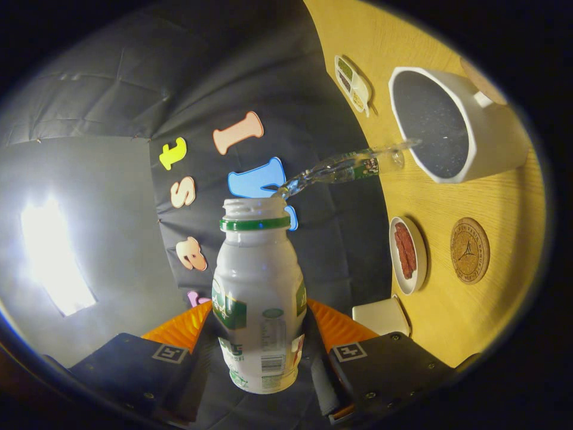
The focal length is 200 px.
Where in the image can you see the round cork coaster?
(470,249)

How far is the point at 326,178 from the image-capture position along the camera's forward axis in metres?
0.383

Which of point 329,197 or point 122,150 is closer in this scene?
point 329,197

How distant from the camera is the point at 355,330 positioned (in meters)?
0.084

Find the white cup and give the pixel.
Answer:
(491, 138)

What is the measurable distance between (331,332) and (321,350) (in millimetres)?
16

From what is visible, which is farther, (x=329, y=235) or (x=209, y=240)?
(x=209, y=240)

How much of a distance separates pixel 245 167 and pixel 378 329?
0.876 metres

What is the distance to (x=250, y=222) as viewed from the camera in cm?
9.0

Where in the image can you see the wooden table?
(431,197)

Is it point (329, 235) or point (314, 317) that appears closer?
point (314, 317)

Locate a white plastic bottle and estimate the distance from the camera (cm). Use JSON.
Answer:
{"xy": [258, 286], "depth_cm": 8.6}

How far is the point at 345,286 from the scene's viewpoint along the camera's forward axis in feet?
2.576

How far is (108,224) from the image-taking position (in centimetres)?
91.1

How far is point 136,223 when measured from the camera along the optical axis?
1074 mm

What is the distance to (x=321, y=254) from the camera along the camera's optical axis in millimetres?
813

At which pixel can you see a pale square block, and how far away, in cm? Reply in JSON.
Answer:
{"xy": [382, 315], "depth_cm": 41.6}

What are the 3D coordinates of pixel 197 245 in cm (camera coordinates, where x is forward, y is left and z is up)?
(104.4, 51.7, -20.1)

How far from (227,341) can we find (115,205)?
1.424 m

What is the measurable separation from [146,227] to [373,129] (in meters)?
1.444

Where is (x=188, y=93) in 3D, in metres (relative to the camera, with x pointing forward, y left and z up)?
(0.794, 0.519, 0.803)

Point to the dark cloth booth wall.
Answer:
[210,71]

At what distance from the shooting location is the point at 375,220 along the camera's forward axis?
73.2cm
